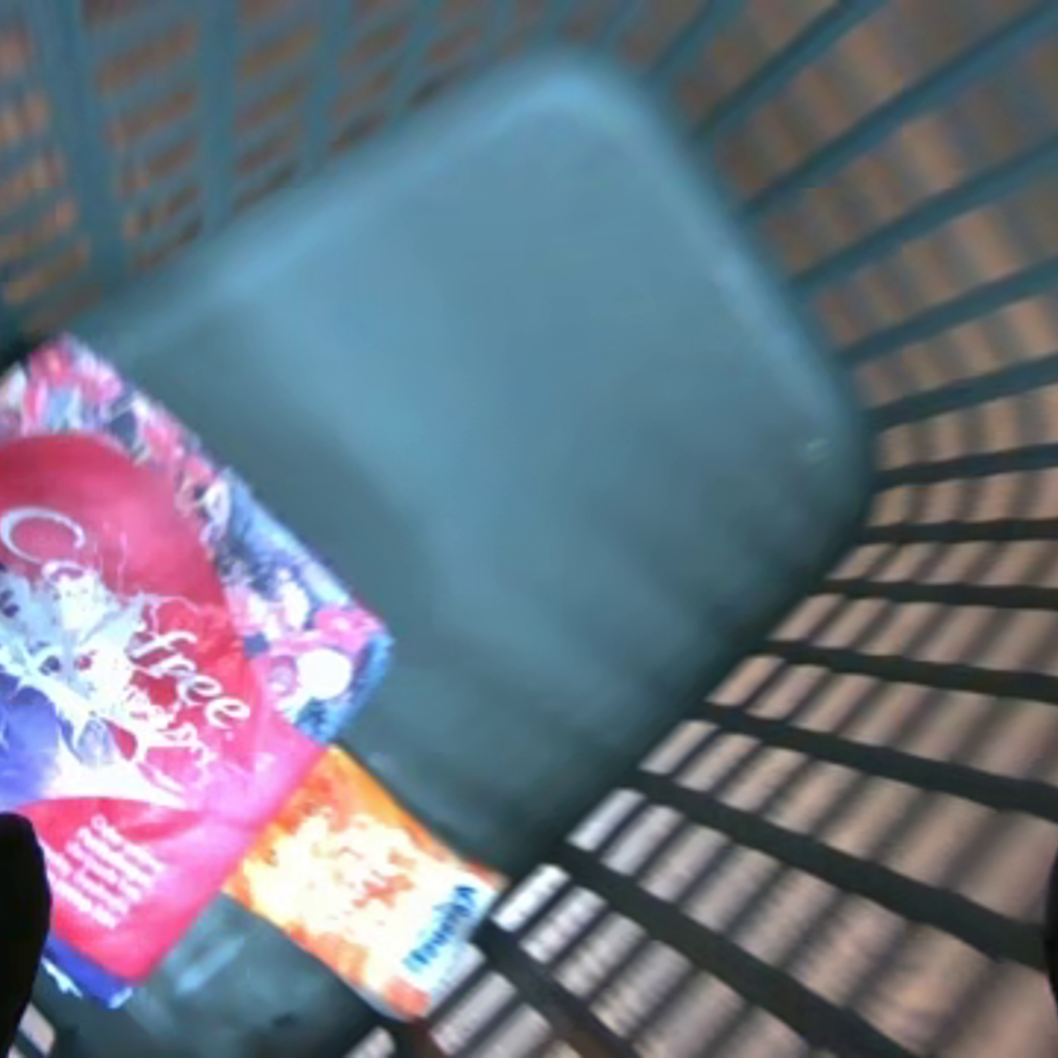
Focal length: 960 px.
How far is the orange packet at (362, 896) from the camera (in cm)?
27.0
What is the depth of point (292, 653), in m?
0.26
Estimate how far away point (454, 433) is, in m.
0.34
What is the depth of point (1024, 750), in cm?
24.0
